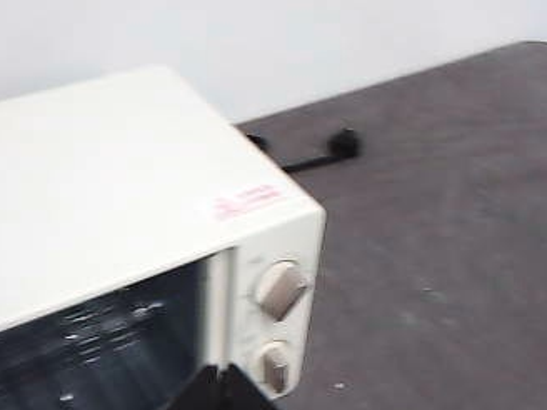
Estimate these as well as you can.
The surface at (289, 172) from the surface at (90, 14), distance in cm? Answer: Just about 27 cm.
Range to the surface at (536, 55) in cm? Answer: Maybe 111 cm.
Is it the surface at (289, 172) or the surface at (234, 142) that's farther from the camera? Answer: The more distant is the surface at (289, 172).
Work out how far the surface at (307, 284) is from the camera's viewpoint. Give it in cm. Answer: Roughly 47 cm.
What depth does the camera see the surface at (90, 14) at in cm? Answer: Somewhere near 72 cm.
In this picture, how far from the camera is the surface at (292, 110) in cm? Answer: Around 95 cm.
